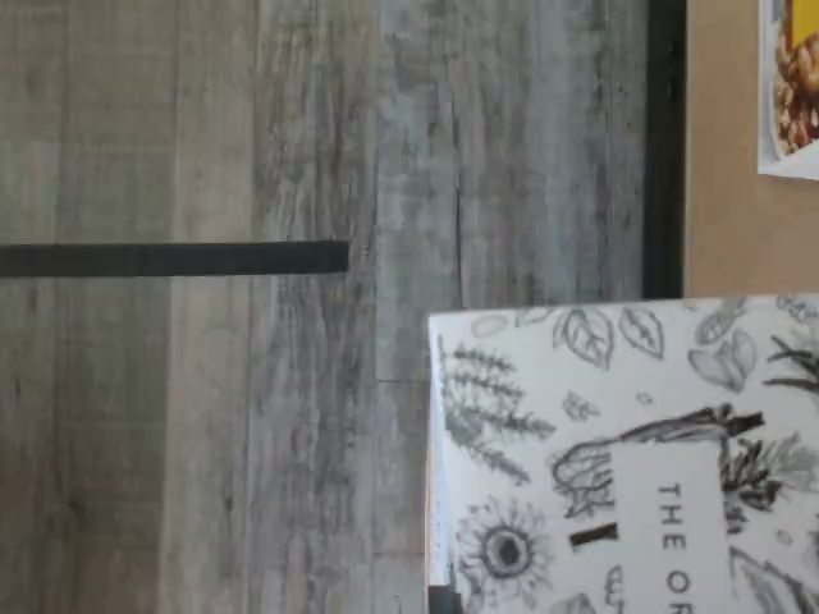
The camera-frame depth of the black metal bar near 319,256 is 44.3 cm.
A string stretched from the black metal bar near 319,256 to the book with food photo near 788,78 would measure 25.2 cm.
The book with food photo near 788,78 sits 33.2 cm from the camera.
